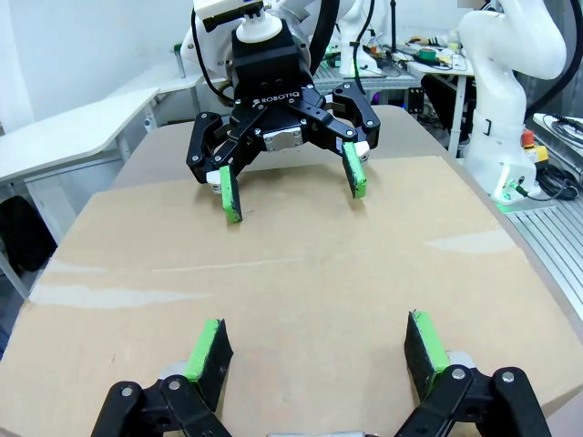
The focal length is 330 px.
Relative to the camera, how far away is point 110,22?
6.082 feet

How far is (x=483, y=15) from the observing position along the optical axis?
0.472 metres

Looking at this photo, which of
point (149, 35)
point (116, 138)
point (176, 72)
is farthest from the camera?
point (149, 35)

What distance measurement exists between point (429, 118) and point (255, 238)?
278.5cm

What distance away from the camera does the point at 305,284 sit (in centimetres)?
17.1

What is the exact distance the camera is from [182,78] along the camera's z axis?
1623mm

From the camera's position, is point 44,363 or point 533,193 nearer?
point 44,363

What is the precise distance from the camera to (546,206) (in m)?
0.609

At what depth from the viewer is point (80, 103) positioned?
1.690 meters

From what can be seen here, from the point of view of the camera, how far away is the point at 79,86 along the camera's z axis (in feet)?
5.418

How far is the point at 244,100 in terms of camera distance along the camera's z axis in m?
0.286

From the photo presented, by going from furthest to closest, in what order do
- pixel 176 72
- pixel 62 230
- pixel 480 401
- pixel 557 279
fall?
pixel 176 72
pixel 62 230
pixel 557 279
pixel 480 401

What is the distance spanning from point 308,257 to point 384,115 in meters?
0.577

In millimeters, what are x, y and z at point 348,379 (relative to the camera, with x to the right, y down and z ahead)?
(21, 60, 127)

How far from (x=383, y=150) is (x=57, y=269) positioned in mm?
497

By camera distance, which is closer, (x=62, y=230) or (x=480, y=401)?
(x=480, y=401)

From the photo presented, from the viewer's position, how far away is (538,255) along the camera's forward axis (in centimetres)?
49.8

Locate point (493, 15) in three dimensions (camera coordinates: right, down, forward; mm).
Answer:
(371, -418, 449)

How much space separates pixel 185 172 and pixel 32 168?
1.987ft

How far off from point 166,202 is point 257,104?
120 mm

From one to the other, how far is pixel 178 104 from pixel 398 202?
3.287 meters

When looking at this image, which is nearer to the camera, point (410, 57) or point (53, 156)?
point (53, 156)

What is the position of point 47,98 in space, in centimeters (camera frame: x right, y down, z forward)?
(-142.8, -77.8, 137.6)
